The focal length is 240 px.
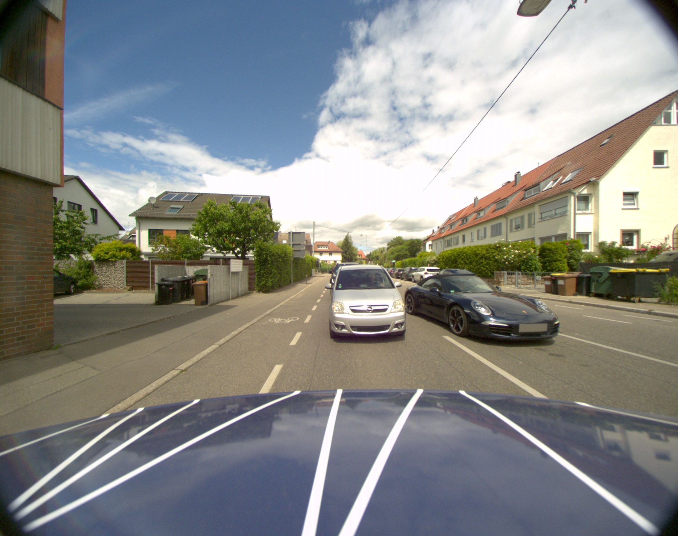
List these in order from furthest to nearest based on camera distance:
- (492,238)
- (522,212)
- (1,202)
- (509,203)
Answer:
1. (492,238)
2. (509,203)
3. (522,212)
4. (1,202)

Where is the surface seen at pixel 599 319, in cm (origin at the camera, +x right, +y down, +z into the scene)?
(829, 156, 761)

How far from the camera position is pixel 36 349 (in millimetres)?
4148

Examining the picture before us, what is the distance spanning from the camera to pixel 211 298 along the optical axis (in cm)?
972

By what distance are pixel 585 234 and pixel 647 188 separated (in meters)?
4.91

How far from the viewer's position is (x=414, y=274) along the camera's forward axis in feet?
79.2

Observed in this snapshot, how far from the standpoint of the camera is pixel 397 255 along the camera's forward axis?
178ft

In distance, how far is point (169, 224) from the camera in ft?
80.2

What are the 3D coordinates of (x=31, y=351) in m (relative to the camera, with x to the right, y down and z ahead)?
(-5.29, 1.39, 4.08)

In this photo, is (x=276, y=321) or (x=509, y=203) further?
(x=509, y=203)

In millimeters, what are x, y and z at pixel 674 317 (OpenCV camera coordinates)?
(10355, 1439, 7386)

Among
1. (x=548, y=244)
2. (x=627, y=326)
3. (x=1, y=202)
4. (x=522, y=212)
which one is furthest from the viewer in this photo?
(x=522, y=212)

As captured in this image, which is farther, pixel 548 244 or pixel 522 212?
pixel 522 212

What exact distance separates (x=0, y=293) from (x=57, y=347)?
1.74 m

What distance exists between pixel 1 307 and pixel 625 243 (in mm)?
30229

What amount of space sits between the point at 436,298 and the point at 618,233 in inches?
856

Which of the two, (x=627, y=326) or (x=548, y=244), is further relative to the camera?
(x=548, y=244)

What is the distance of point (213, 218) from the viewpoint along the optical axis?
13896mm

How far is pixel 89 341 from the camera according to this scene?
17.4 ft

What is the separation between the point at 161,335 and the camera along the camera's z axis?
6.03m

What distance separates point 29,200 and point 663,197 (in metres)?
31.9

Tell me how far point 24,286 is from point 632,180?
30608 millimetres

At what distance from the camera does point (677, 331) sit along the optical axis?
20.0 ft
